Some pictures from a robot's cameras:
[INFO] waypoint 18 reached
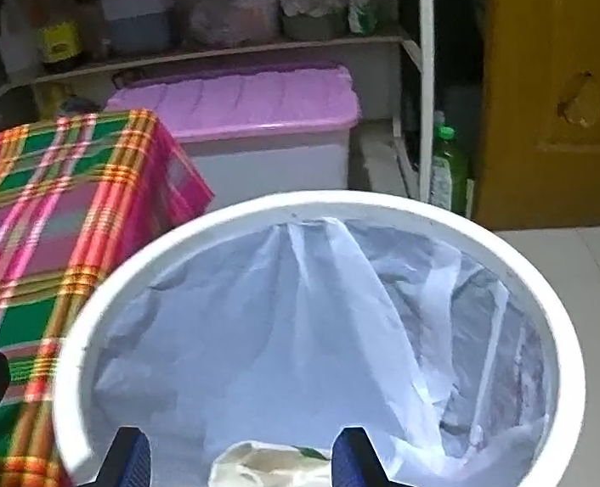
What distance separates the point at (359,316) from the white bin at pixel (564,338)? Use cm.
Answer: Looks like 15.2 cm.
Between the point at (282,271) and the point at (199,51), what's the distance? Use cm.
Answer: The distance is about 93.8 cm.
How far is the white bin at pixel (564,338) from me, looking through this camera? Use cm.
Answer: About 21.4 cm from the camera.
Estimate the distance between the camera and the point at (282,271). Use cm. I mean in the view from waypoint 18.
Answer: The depth is 33.0 cm.
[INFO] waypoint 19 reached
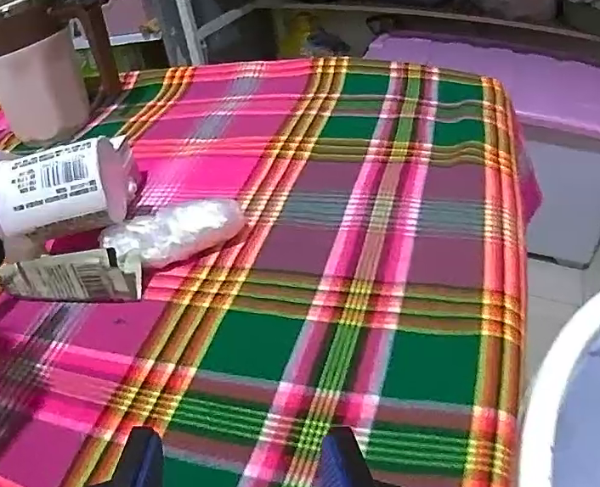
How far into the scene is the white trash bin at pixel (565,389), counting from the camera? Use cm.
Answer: Close to 17.4 cm.
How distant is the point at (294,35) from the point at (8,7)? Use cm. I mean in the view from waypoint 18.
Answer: Best guess: 70.0 cm.
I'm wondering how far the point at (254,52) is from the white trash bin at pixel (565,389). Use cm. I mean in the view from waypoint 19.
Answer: It comes to 125.2 cm.
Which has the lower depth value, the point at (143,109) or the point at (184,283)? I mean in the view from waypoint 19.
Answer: The point at (184,283) sits closer.
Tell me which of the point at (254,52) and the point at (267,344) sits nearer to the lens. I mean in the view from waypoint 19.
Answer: Pretty sure it's the point at (267,344).
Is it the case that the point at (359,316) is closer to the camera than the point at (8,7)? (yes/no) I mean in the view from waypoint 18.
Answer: Yes.
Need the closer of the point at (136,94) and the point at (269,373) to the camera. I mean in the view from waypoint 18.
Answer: It looks like the point at (269,373) is nearer.
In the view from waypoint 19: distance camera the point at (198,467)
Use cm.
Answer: That's 17.3 cm.
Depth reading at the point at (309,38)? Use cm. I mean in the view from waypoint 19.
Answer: Roughly 124.9 cm from the viewpoint.
